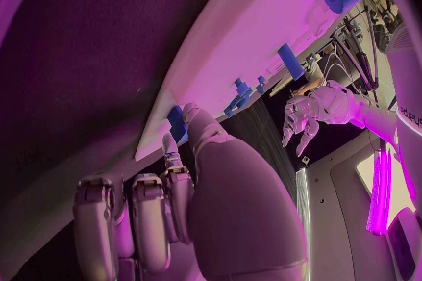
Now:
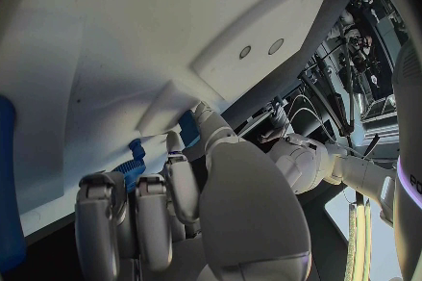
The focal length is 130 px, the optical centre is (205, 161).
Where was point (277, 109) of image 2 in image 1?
[311, 63]
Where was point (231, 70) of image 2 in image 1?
[299, 46]
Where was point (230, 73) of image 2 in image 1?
[298, 47]
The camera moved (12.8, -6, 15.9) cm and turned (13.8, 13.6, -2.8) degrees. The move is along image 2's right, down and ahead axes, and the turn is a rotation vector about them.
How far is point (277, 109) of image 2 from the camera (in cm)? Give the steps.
Same point in image 1: (311, 63)
Lens distortion: too large to triangulate
Depth by eye ~ 123.2 cm
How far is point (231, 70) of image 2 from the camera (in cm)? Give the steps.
Same point in image 1: (299, 46)
Lens distortion: too large to triangulate
Depth by eye ~ 11.4 cm
